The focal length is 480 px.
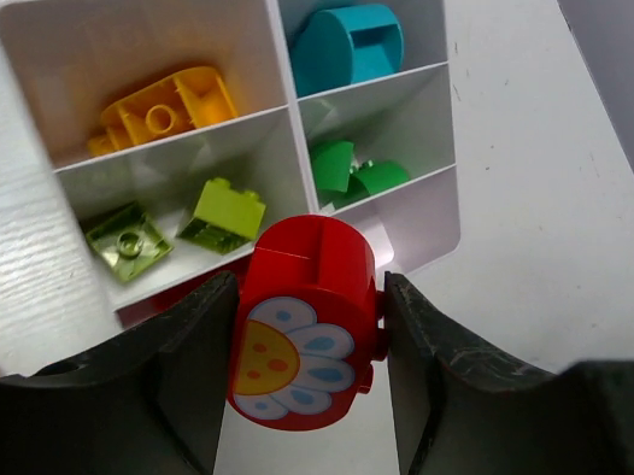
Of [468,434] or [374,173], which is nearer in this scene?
[468,434]

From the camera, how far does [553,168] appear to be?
1.419ft

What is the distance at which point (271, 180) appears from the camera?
23.7 centimetres

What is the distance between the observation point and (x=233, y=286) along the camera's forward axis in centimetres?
13.4

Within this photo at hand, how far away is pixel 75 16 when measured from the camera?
158mm

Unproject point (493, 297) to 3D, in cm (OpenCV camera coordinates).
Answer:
(14.2, 4.8, 37.7)

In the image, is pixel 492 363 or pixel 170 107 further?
pixel 170 107

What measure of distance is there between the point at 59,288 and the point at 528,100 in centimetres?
41.0

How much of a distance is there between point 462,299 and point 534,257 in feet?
0.298

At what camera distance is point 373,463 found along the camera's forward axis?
0.312 m

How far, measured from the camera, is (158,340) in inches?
3.53

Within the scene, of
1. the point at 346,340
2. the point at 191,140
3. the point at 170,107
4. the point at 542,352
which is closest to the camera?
the point at 346,340

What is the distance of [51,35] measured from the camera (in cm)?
16.1

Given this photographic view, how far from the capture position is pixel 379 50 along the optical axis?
0.769 feet

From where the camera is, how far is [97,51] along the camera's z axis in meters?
0.183

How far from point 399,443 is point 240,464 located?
20.0cm

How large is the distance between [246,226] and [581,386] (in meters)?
0.203

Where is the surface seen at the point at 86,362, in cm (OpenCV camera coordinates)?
(-3.8, 2.1, 7.8)

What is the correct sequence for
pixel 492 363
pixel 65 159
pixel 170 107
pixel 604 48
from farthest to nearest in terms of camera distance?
pixel 604 48, pixel 65 159, pixel 170 107, pixel 492 363

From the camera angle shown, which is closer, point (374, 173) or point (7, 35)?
point (7, 35)

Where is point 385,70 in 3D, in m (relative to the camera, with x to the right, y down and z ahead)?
(0.034, -0.083, 0.234)

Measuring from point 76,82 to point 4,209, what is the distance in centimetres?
9.7

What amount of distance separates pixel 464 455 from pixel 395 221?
0.878 ft
